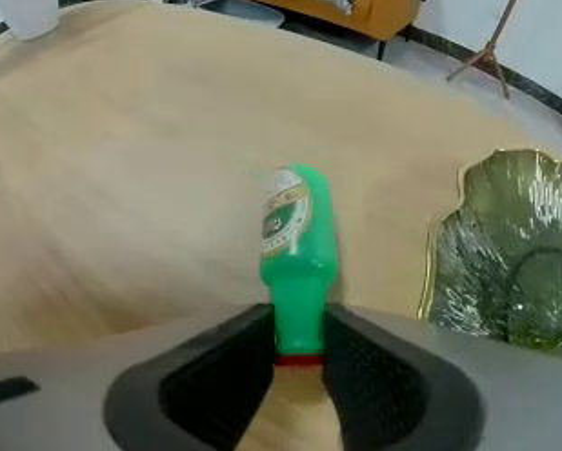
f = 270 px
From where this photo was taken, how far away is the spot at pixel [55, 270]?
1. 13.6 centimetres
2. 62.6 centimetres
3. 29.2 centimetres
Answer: 1. 13.6 centimetres
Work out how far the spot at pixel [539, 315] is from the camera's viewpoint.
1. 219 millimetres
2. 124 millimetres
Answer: 2. 124 millimetres
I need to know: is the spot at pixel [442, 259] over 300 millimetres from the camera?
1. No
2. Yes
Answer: 1. No
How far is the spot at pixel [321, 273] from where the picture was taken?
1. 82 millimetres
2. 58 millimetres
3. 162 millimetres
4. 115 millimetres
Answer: 4. 115 millimetres
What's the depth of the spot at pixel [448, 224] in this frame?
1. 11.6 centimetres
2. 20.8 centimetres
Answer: 1. 11.6 centimetres
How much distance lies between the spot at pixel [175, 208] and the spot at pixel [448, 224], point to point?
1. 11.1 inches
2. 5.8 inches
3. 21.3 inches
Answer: 2. 5.8 inches
